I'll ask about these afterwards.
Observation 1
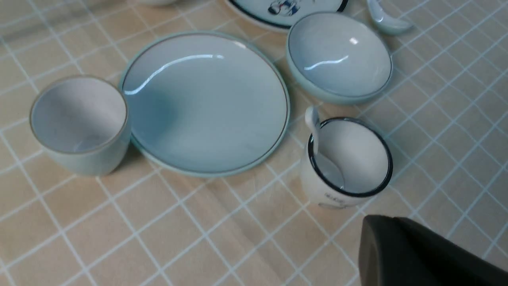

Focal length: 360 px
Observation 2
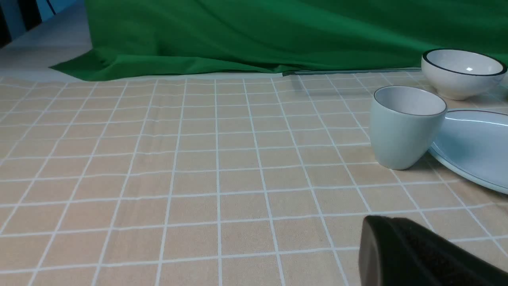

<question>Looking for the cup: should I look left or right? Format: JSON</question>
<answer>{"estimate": "right"}</answer>
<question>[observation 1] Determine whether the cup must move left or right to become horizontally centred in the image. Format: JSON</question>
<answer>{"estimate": "right"}</answer>
